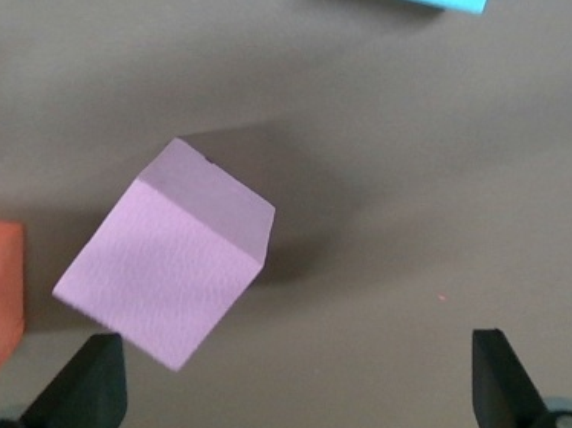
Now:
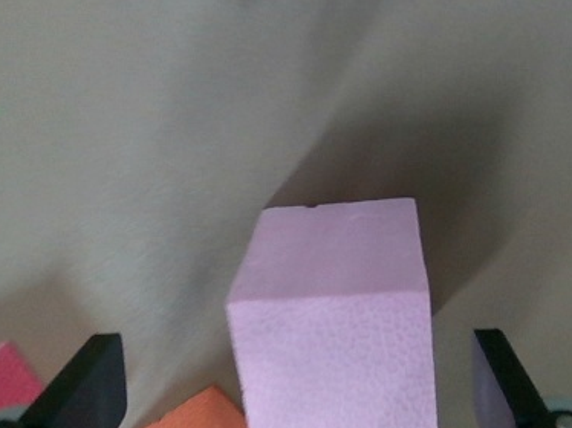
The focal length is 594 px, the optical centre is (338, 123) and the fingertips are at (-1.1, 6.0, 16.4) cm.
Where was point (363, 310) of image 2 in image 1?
[215, 248]
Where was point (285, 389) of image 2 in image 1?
[119, 260]
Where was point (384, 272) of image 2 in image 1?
[241, 236]
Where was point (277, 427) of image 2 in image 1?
[89, 281]
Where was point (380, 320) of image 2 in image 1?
[219, 261]
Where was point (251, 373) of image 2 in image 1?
[107, 234]
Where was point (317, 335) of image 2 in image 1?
[173, 241]
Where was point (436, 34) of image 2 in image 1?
[374, 125]
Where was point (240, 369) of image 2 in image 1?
[102, 226]
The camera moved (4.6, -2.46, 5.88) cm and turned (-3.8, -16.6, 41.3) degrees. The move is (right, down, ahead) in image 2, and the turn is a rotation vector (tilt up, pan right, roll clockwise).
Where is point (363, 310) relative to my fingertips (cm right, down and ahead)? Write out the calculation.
Match in image 1: (215, 248)
Lens distortion: small
Without the rotation = (215, 248) rotated by (3.8, 16.6, -41.3) degrees = (473, 201)
Shift in x = 473 - 363 = 110 px
Pixels from centre = 473 - 338 = 135 px
Depth = (focal length · move right - pixels from centre · move ahead) / shift = (594 · 4.6 - 135 · 5.88) / 110 = (2732.4 - 793.8) / 110 = 1938.6 / 110 = 17.6 cm
Right of the camera = (x - centre x) · depth / focal length = (363 - 338) · 17.6 / 594 = 0.7 cm
Down from the camera = (y - centre y) · depth / focal length = (310 - 123) · 17.6 / 594 = 5.5 cm
From the fingertips = (right, down, depth) - fingertips = (0.7, 5.5, 17.6) - (-1.1, 6.0, 16.4) = (1.8, -0.5, 1.2) cm
Between the fingers? maybe
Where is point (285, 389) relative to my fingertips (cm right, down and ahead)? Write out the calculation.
Match in image 1: (119, 260)
Lens distortion: small
Without the rotation = (119, 260) rotated by (3.8, 16.6, -41.3) degrees = (410, 264)
Shift in x = 410 - 285 = 125 px
Pixels from centre = 410 - 338 = 72 px
Depth = (focal length · move right - pixels from centre · move ahead) / shift = (594 · 4.6 - 72 · 5.88) / 125 = (2732.4 - 423.36) / 125 = 2309.04 / 125 = 18.5 cm
Right of the camera = (x - centre x) · depth / focal length = (285 - 338) · 18.5 / 594 = -1.7 cm
Down from the camera = (y - centre y) · depth / focal length = (389 - 123) · 18.5 / 594 = 8.3 cm
From the fingertips = (right, down, depth) - fingertips = (-1.7, 8.3, 18.5) - (-1.1, 6.0, 16.4) = (-0.6, 2.3, 2.1) cm
Between the fingers? no
